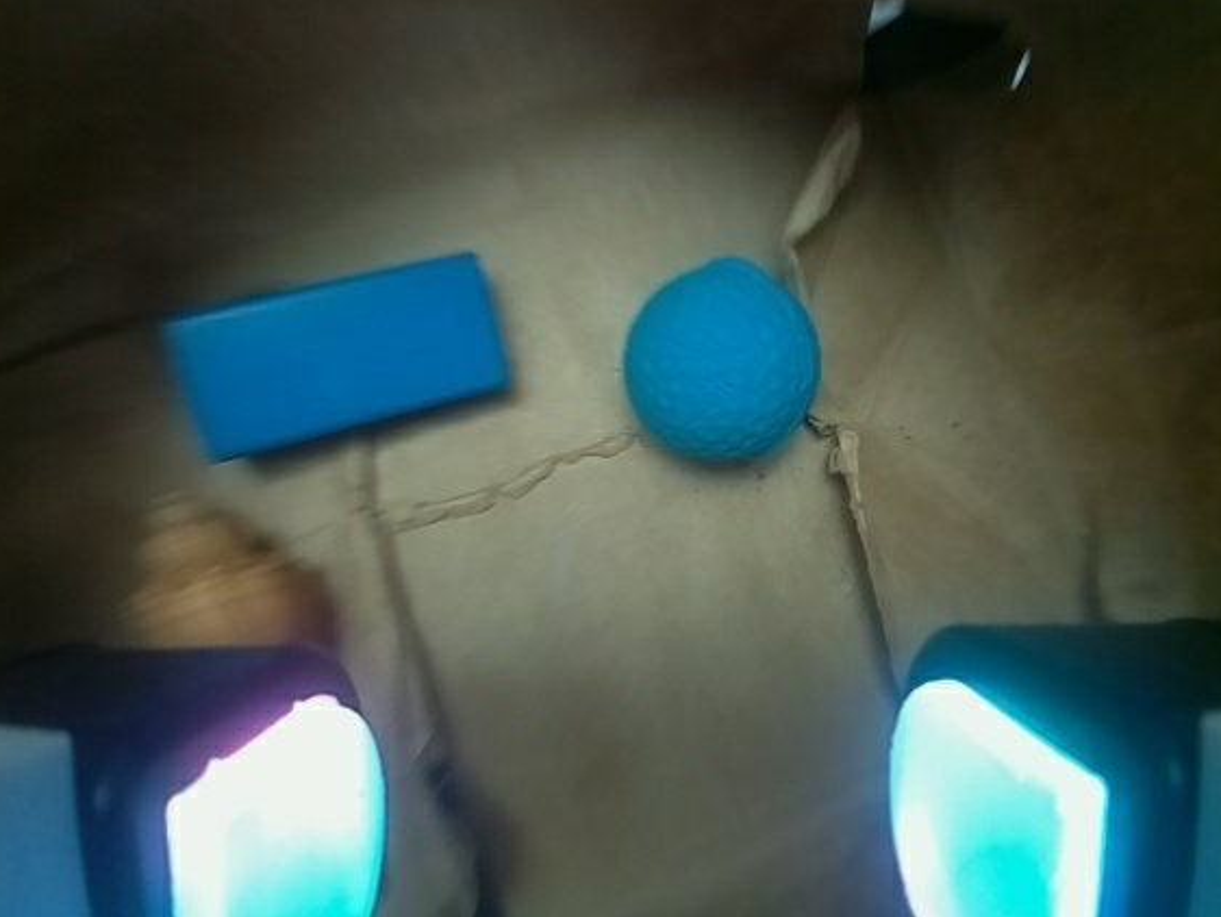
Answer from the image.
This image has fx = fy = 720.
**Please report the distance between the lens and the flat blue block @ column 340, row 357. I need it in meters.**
0.144 m

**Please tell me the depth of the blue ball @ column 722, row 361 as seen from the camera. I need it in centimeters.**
13.6 cm

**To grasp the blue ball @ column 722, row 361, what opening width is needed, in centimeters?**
3.9 cm

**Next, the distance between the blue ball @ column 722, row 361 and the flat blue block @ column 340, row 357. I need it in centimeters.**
7.6 cm

